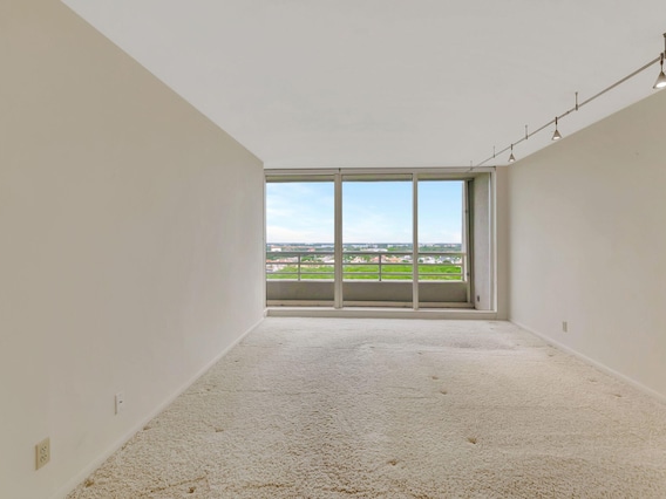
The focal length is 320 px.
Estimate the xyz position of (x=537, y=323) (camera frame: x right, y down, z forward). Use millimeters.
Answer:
(2576, 936, 3936)

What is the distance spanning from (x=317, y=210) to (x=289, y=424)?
382 cm

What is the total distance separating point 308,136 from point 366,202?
7.04 feet

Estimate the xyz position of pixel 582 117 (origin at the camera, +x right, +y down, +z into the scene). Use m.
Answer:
(2.22, -1.17, 2.78)

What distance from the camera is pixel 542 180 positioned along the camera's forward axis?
384 cm

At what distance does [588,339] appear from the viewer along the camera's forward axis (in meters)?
3.04

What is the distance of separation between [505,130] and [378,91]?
1606 mm

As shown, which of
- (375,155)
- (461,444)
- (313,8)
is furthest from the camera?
(375,155)

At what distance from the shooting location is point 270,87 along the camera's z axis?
91.1 inches

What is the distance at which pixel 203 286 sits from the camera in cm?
290

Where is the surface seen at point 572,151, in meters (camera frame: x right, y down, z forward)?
(2.50, -1.02, 3.25)

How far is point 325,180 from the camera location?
5.19 m

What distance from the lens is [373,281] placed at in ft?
19.3

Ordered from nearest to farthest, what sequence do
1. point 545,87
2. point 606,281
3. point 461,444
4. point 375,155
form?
point 461,444, point 545,87, point 606,281, point 375,155

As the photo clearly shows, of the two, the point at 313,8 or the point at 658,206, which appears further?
the point at 658,206

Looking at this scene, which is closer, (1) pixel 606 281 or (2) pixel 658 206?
(2) pixel 658 206

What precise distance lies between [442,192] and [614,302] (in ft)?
9.95

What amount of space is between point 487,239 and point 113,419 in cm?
504

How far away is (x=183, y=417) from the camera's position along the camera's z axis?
217 cm

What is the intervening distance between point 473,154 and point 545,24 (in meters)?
2.57

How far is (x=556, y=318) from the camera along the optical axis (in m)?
3.55

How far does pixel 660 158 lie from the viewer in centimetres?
227

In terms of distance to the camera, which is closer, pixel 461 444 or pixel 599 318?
pixel 461 444
